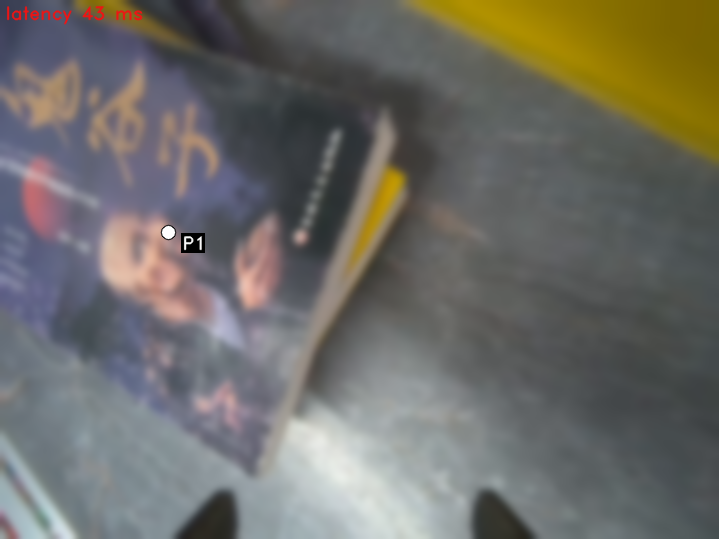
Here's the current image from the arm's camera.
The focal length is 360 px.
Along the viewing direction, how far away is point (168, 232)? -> The camera depth at point (168, 232) is 6.4 inches.
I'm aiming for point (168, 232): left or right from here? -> To center on point (168, 232), the arm must translate left.
